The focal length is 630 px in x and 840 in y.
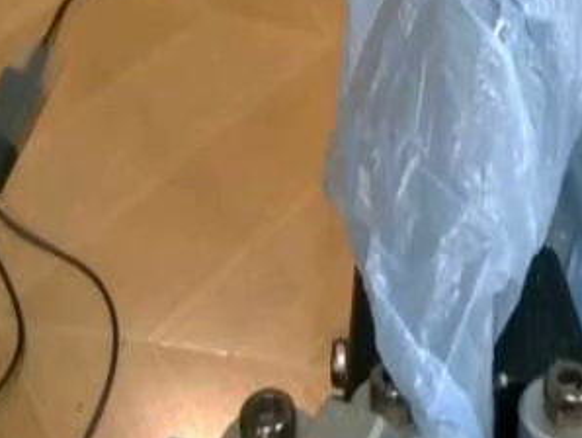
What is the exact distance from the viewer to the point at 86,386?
0.843m

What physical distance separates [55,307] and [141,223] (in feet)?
0.435

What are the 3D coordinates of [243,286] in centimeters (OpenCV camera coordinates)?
(-6.1, 6.8, 88.3)

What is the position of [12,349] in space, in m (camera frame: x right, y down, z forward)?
(-0.342, 0.122, 0.856)

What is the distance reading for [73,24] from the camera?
0.999 meters

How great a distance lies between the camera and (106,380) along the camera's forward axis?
84.5 centimetres

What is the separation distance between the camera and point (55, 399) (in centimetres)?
83.7

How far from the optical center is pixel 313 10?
1.018 metres

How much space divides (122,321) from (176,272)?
83mm

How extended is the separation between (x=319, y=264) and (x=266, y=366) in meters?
0.128

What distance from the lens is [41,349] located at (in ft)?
2.808

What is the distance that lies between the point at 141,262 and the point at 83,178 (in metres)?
0.125

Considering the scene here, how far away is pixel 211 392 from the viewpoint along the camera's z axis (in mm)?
841

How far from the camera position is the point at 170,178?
3.048 feet

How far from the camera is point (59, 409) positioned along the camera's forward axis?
83.4 cm

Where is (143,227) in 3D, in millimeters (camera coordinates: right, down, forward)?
(-196, 9, 908)
